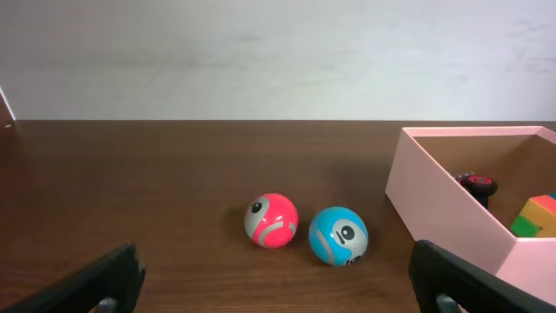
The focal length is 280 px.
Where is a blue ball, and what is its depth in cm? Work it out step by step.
Pixel: (339, 235)
Edge pixels: (308, 236), (367, 236)
Span in pixels = 367 − 308 = 59 px
Real span ≈ 5.7 cm
Distance = focal length × real span / span in pixels = 280 × 5.7 / 59 = 27.1 cm
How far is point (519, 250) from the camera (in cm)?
20.0
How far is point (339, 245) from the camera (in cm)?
26.5
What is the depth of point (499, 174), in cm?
39.1
